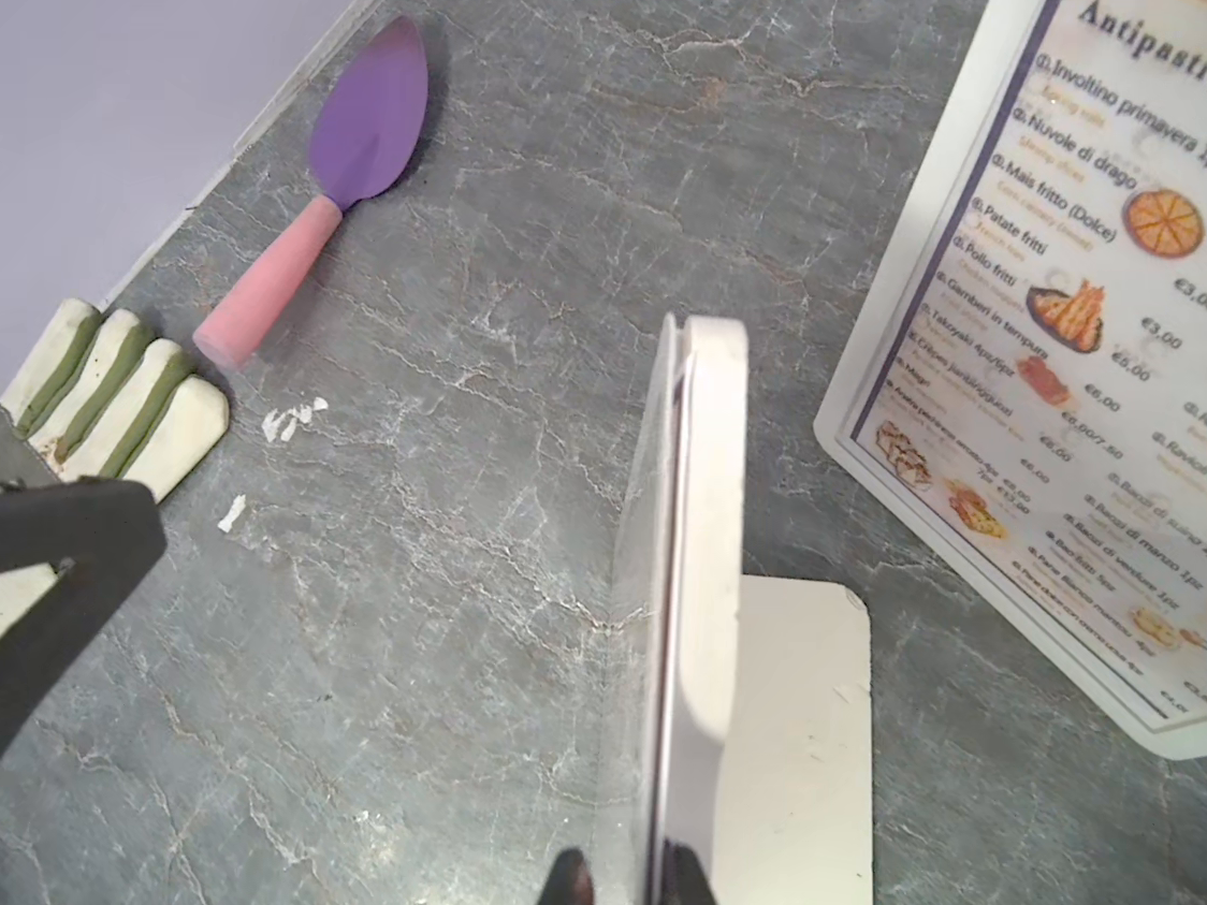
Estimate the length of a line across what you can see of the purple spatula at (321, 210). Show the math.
Real size ≈ 20.6 cm
Edge pixels: (234, 367), (420, 36)
Size in pixels = √((420 - 234)² + (367 - 36)²) = 380 px
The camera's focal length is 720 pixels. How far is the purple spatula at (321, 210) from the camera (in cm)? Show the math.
Depth = focal length · real size / size in pixels = 720 · 20.6 / 380 = 39.0 cm
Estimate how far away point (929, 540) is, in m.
0.29
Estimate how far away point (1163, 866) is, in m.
0.25
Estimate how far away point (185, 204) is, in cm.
46.7
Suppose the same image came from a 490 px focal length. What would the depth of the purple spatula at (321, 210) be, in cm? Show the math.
Depth = focal length · real size / size in pixels = 490 · 20.6 / 380 = 26.6 cm
